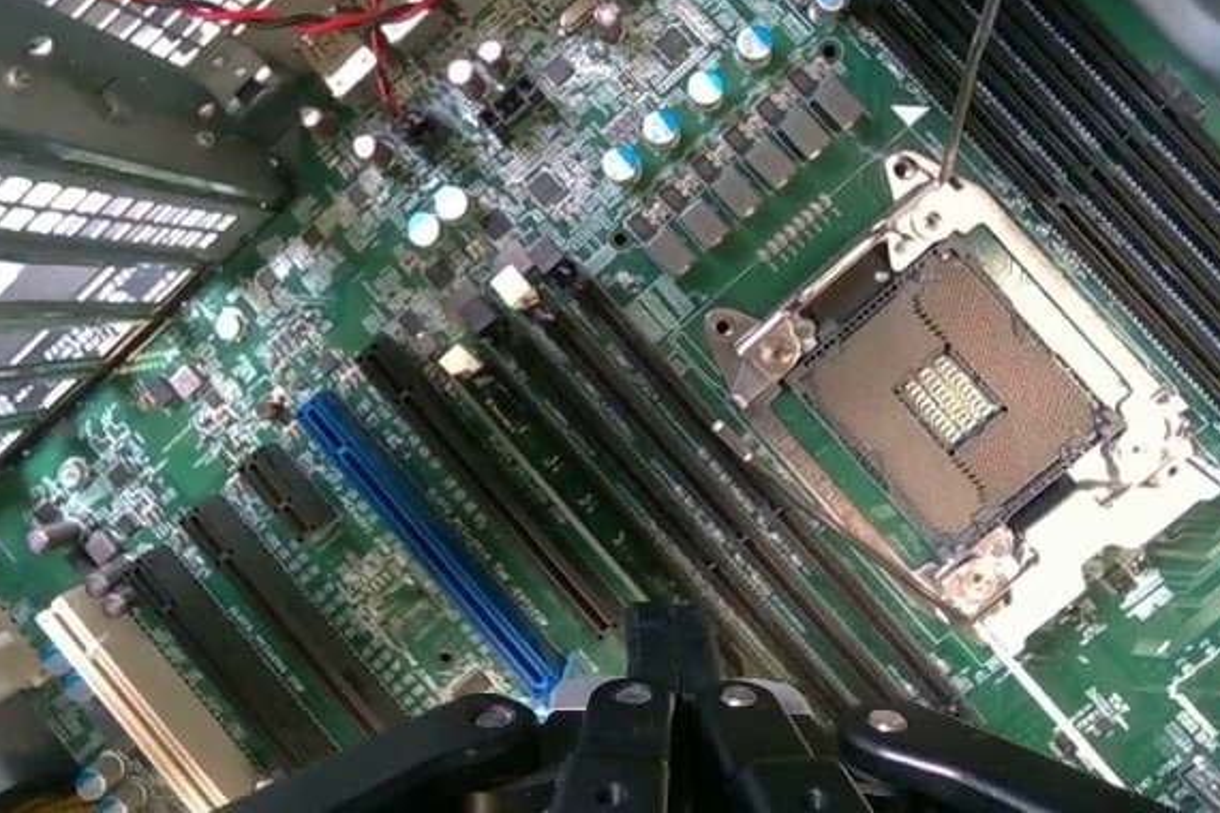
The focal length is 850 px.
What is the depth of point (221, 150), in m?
0.194
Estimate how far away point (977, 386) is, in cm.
19.8
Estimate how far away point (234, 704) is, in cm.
20.7
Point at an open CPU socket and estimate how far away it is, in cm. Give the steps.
Pixel: (951, 394)
Opposite edges: (877, 481), (1081, 295)
Size in the image = √((1081 − 877)² + (481 − 295)²) = 276 px
Real size ≈ 6.4 cm
Depth = focal length × real size / size in the image = 850 × 6.4 / 276 = 19.7 cm
